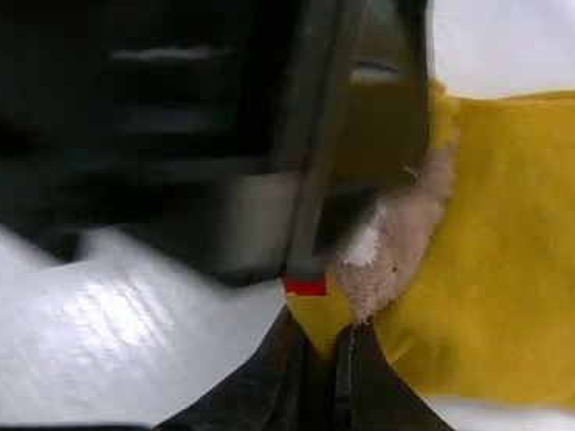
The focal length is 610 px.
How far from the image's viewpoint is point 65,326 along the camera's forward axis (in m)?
0.157

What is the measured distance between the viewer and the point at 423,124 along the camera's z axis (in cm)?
11.9

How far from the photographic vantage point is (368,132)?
100 millimetres

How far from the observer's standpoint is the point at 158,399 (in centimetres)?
15.4

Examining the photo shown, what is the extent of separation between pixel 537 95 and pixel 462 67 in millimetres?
21

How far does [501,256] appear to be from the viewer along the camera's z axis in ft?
0.493

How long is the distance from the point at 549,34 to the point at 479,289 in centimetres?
7.2

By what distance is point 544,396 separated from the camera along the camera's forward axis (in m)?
0.146

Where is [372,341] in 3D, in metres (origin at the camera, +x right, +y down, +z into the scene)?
(0.016, 0.024, 0.115)

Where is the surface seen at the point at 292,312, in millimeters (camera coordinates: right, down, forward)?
(1, 21, 129)

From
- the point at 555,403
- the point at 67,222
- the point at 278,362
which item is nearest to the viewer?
the point at 67,222

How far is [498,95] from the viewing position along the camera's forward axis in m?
0.159

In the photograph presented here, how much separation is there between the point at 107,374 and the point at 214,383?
0.088 ft

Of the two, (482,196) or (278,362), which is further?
(482,196)

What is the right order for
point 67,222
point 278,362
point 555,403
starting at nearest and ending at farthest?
point 67,222 < point 278,362 < point 555,403

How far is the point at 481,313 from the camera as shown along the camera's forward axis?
148 millimetres

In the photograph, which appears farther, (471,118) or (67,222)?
(471,118)

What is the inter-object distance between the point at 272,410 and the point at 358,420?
13mm

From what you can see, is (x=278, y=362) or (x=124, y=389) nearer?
(x=278, y=362)

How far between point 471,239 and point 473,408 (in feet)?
0.145

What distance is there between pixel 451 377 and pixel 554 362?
2.6cm

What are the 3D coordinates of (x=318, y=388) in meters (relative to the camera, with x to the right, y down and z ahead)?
(0.005, 0.030, 0.105)

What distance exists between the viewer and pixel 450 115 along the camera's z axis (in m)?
0.155
